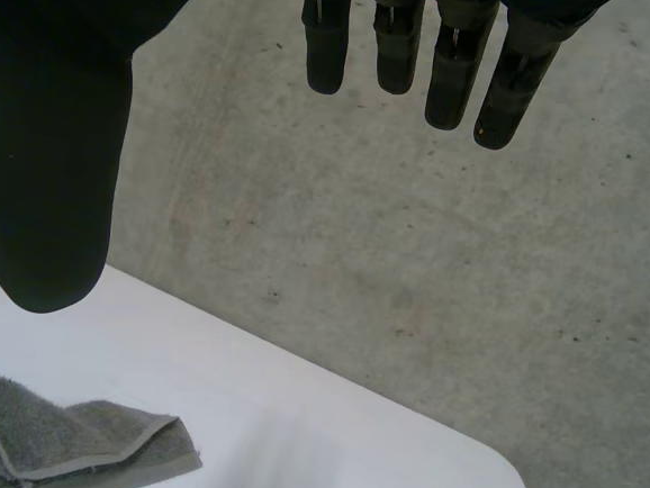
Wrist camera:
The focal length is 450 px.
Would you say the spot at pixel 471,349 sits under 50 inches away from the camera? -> Yes.
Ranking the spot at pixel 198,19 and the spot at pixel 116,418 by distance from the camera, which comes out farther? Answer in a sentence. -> My answer is the spot at pixel 198,19.
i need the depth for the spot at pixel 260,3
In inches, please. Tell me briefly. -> Estimated at 25.1 inches.
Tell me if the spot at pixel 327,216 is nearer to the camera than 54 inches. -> Yes.
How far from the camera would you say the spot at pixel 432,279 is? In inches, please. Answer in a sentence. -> Its depth is about 26.3 inches.
